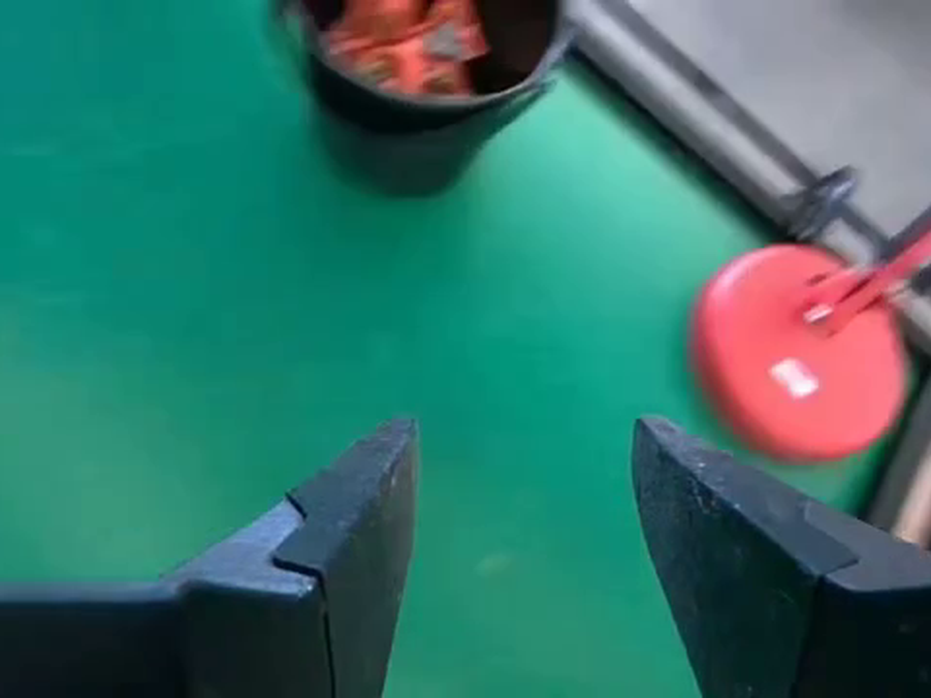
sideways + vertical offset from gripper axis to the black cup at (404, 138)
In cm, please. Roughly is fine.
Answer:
You'd move 5cm to the left and 4cm up.
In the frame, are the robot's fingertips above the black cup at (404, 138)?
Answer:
No.
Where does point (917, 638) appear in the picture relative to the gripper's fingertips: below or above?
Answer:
In the picture, point (917, 638) is below the gripper's fingertips.
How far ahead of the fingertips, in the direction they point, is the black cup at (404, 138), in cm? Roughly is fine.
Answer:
About 23cm, forward only.
